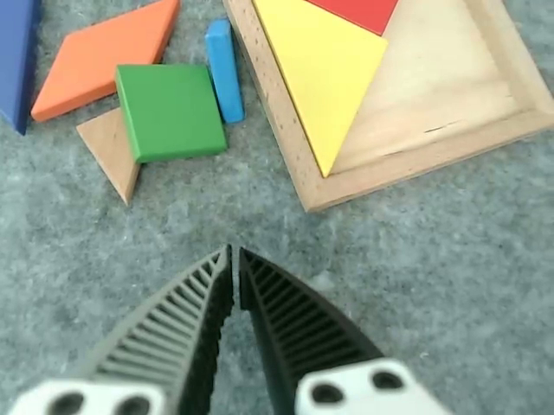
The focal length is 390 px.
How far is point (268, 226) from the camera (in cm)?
15.2
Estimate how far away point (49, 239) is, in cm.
14.3
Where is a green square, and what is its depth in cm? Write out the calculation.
Position in the image: (168, 99)
Opposite edges: (160, 65), (181, 158)
Size in pixels = √((181 − 160)² + (158 − 65)²) = 95 px
True size ≈ 3.7 cm
Distance from the camera = focal length × true size ÷ size in pixels = 390 × 3.7 ÷ 95 = 15.2 cm
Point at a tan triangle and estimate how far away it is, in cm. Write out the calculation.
Position in the image: (102, 133)
Opposite edges: (97, 117), (133, 189)
Size in pixels = √((133 − 97)² + (189 − 117)²) = 80 px
True size ≈ 3.0 cm
Distance from the camera = focal length × true size ÷ size in pixels = 390 × 3.0 ÷ 80 = 14.6 cm
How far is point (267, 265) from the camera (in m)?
0.118
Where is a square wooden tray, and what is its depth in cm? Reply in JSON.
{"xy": [459, 90], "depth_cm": 17.1}
